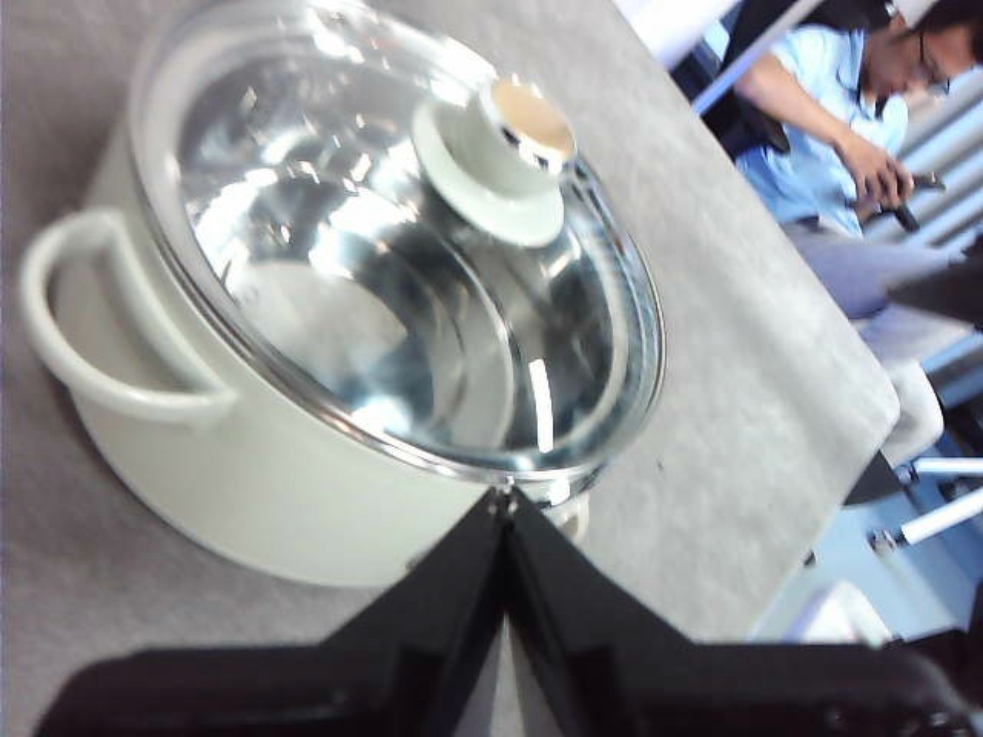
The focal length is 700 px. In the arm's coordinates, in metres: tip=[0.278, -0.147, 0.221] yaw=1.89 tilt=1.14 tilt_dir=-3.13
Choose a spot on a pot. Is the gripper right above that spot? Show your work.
Pot: pixel (277, 461)
Spot straight below the gripper: (209, 733)
Error right in the image ≈ -0.023 m (measured in the arm's xy plane; from this camera angle, the point appears right of the landing spot)
Error up in the image ≈ 0.056 m
Image right, in the arm's axes = (cos(yaw), sin(yaw)) = (cos(1.89), sin(1.89)) = (-0.314, 0.949)
Image up, in the arm's axes = (-sin(yaw), cos(yaw)) = (-0.949, -0.314)
Move = error right * image right + error up * image up = -0.023 * (-0.314, 0.949) + 0.056 * (-0.949, -0.314) = (-0.046, -0.039) m
Target = tip + move = (0.278, -0.147) + (-0.046, -0.039) = (0.232, -0.186) m
Length of the move = sqrt((-0.046)^2 + (-0.039)^2) = 0.060 m
Lined up (within 0.02 m)? 0.060 >= 0.02, so no
